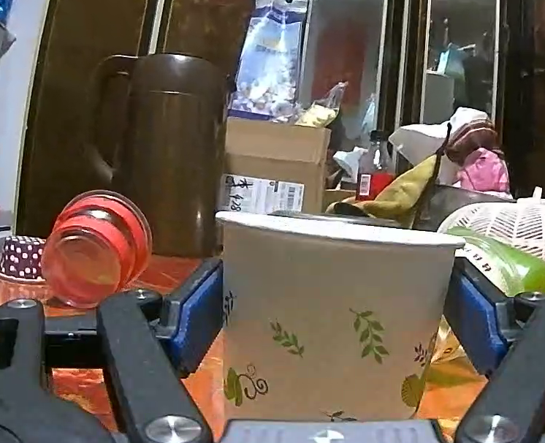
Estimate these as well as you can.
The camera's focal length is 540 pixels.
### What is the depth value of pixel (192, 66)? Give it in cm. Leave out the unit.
68.1

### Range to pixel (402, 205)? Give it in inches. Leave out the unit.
31.1

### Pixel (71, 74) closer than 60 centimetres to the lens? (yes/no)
no

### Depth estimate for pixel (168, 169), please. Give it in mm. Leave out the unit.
671

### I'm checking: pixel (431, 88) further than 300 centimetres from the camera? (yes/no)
no

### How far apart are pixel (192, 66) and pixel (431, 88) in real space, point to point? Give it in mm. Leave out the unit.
826

